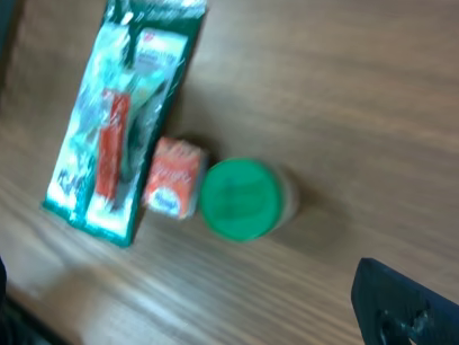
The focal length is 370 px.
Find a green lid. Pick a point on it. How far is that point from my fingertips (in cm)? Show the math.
Where the fingertips would meet: pixel (177, 275), depth ≈ 9.5 cm
Green lid: pixel (241, 196), depth ≈ 28.7 cm
Forward = object depth - fingertip depth = 28.7 - 9.5 = 19.2 cm
Right of the fingertips ≈ 4.9 cm
Down from the fingertips ≈ 0.9 cm
Distance = √(forward² + right² + down²) = √(19.2² + 4.9² + 0.9²) = 19.8 cm
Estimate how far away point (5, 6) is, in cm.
55.9
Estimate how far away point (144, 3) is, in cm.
44.4
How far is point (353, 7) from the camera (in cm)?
33.7
